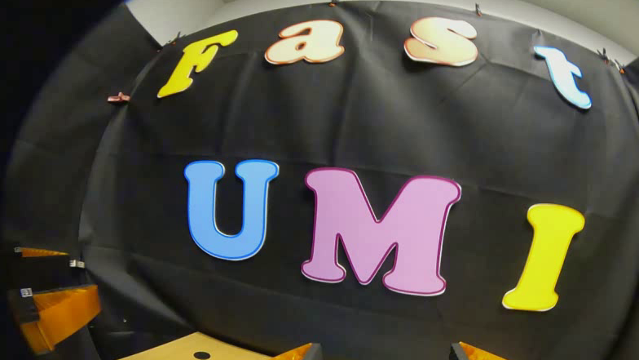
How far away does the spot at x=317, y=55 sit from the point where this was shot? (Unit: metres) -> 0.590 m
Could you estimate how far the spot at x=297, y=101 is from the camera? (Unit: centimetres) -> 60.1 cm
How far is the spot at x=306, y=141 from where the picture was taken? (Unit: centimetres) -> 59.4 cm
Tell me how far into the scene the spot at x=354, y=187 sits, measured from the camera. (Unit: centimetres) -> 54.5 cm
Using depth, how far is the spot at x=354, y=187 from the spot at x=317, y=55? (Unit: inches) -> 15.1 in
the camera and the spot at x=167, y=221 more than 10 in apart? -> yes
